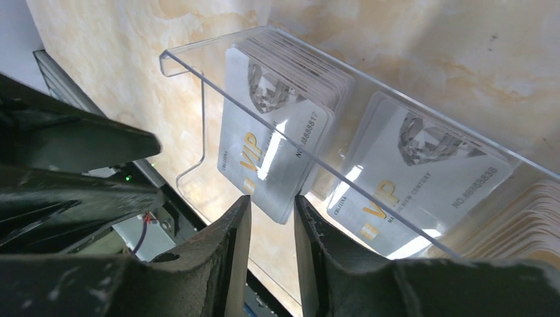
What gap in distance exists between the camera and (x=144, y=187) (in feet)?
0.454

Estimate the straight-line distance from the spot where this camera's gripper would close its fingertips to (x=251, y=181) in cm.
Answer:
2.2

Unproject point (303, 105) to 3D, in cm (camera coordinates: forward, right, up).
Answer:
(11.3, 0.9, 2.2)

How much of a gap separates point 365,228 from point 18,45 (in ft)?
2.089

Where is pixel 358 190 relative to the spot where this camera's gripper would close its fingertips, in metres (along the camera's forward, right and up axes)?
(0.006, 0.046, 0.004)

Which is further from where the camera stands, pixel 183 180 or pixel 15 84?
pixel 183 180

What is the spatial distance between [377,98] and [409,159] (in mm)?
30

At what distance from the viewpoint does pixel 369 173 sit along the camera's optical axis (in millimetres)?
144

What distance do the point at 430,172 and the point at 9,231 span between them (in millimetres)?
179

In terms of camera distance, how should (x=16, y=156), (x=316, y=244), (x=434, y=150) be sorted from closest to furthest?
(x=316, y=244)
(x=434, y=150)
(x=16, y=156)

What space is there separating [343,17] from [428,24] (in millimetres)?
35

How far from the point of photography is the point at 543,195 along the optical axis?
0.096 metres

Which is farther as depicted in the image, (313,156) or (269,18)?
(269,18)

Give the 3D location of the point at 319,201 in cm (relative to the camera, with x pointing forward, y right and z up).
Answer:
(19.1, 2.6, -2.7)

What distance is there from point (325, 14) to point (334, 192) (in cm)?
9.7

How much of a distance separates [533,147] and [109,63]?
36.5cm

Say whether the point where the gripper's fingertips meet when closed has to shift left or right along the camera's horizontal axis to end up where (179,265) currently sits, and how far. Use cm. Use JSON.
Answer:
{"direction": "left", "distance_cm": 1.9}

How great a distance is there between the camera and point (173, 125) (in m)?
0.282

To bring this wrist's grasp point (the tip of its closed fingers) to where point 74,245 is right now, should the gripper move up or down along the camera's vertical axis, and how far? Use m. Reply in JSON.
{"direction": "down", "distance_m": 0.020}

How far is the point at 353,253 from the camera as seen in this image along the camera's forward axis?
77 mm

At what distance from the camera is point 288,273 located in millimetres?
276

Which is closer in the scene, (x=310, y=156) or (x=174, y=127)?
(x=310, y=156)

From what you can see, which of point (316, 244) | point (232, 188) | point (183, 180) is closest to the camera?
point (316, 244)

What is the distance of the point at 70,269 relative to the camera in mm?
32

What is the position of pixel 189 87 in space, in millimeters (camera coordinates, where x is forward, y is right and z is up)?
(228, -73, 58)

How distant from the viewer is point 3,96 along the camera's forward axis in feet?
0.402

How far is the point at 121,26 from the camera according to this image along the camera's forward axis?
25.4 cm
